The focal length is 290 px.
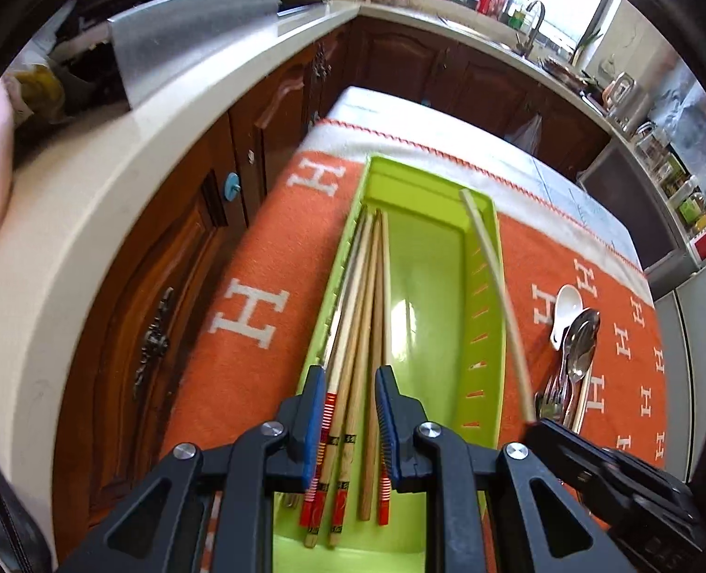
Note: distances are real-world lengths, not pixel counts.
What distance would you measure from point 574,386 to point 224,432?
30.5cm

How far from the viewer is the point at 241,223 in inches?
15.73

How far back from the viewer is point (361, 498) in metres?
0.144

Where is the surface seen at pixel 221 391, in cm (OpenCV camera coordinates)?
(-8.4, 6.6, 16.1)

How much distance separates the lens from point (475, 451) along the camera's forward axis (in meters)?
0.070

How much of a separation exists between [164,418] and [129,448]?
72 mm

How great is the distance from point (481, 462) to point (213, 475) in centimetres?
7.6

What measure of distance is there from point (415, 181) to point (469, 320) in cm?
12.6

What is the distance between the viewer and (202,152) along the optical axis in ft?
0.763

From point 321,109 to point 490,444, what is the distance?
804mm

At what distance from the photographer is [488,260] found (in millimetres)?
196

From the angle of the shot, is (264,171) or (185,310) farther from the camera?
(264,171)

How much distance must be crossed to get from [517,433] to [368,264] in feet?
0.604

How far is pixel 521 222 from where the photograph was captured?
0.297m

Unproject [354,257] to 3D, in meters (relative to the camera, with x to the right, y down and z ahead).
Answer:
(0.001, -0.022, 0.216)

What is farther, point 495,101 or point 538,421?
point 495,101

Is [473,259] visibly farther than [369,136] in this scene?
No

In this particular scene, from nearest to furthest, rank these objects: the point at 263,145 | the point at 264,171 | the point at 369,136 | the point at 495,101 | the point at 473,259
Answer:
1. the point at 473,259
2. the point at 369,136
3. the point at 263,145
4. the point at 264,171
5. the point at 495,101

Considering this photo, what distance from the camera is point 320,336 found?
0.148 metres

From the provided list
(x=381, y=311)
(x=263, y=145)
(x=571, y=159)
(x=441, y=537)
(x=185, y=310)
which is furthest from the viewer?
(x=571, y=159)

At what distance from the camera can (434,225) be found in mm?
259

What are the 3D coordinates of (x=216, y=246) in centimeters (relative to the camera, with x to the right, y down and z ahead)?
(-17.6, -5.4, 34.0)

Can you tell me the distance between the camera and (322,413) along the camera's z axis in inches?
3.69
